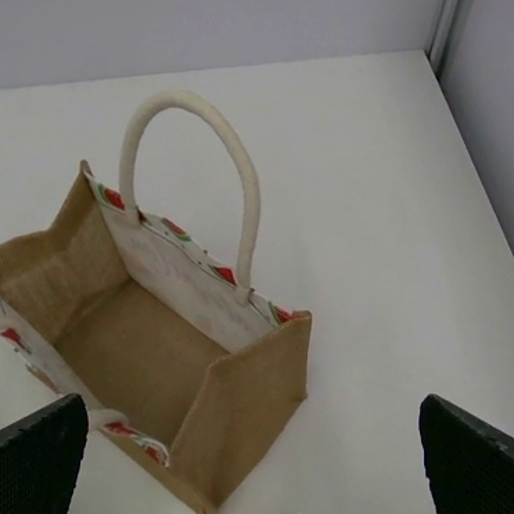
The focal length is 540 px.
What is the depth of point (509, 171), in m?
0.590
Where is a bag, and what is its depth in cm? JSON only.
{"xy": [132, 319], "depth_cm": 51.9}
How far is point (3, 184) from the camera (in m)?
0.607
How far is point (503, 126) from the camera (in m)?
0.591
